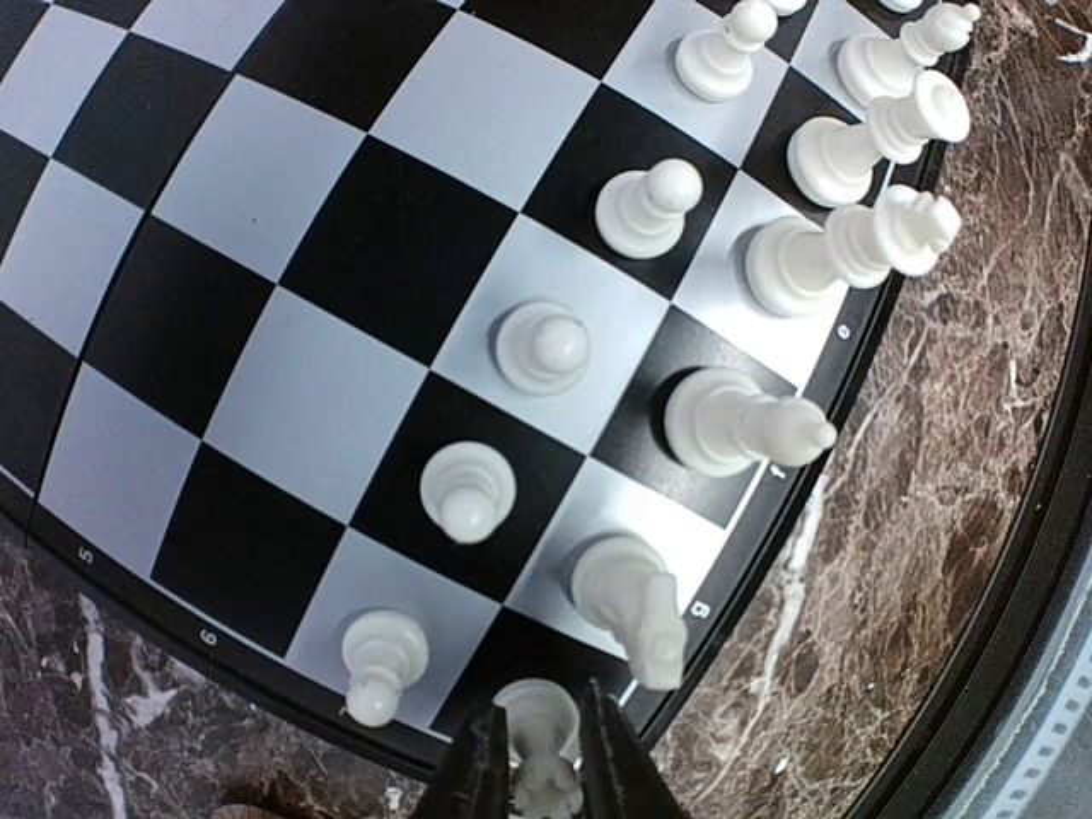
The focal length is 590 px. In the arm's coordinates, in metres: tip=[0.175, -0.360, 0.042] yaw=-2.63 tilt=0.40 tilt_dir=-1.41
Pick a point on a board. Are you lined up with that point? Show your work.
Board: at (342, 255)
Where the gripper would land: (535, 687)
Offset right in the image ≈ -0.032 m
Offset up in the image ≈ 0.082 m
Image right, in the arm's axes = (cos(yaw), sin(yaw)) = (cos(-2.63), sin(-2.63)) = (-0.872, -0.490)
Image up, in the arm's axes = (-sin(yaw), cos(yaw)) = (0.490, -0.872)
Move = offset right × image right + offset up × image up = -0.032 × (-0.872, -0.490) + 0.082 × (0.490, -0.872) = (0.068, -0.056) m
Goal = tip + move = (0.175, -0.360) + (0.068, -0.056) = (0.243, -0.416) m
Distance to move = √(0.068² + (-0.056)²) = 0.088 m
Lined up (within 0.02 m)? 0.088 ≥ 0.02, so no
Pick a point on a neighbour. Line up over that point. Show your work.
Neighbour: at (632, 596)
Where the gripper would land: (535, 687)
Offset right in the image ≈ 0.012 m
Offset up in the image ≈ 0.026 m
Image right, in the arm's axes = (cos(yaw), sin(yaw)) = (cos(-2.63), sin(-2.63)) = (-0.872, -0.490)
Image up, in the arm's axes = (-sin(yaw), cos(yaw)) = (0.490, -0.872)
Move = offset right × image right + offset up × image up = 0.012 × (-0.872, -0.490) + 0.026 × (0.490, -0.872) = (0.002, -0.029) m
Goal = tip + move = (0.175, -0.360) + (0.002, -0.029) = (0.177, -0.389) m
Distance to move = √(0.002² + (-0.029)²) = 0.029 m
Lined up to begin with (within 0.02 m)? 0.029 ≥ 0.02, so no
